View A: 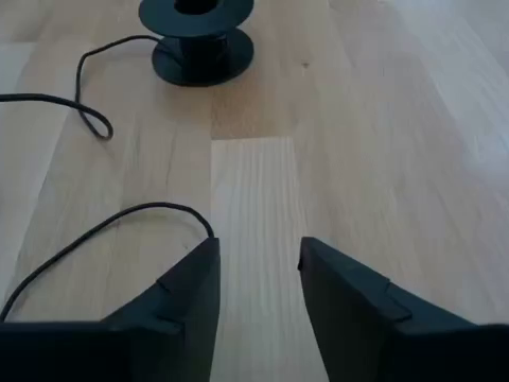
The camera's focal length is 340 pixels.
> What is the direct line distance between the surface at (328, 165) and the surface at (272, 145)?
3 cm.
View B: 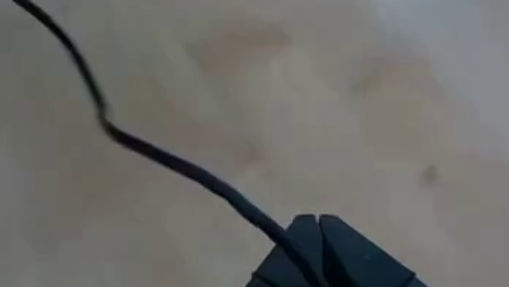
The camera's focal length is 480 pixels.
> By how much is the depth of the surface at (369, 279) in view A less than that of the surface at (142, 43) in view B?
13 cm.
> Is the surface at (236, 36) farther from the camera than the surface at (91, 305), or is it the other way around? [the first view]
The surface at (236, 36).
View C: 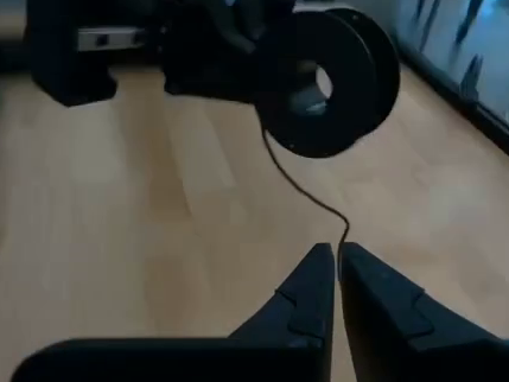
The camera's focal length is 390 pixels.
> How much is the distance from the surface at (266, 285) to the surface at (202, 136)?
18 cm.
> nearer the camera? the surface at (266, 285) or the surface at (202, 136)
The surface at (266, 285).
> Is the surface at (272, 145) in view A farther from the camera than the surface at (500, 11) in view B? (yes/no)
No.
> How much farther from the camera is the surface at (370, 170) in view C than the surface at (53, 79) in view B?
16 cm.
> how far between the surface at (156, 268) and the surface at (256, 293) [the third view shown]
7 cm.
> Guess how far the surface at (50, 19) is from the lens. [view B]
22 cm.
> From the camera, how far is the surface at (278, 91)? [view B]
20 cm.
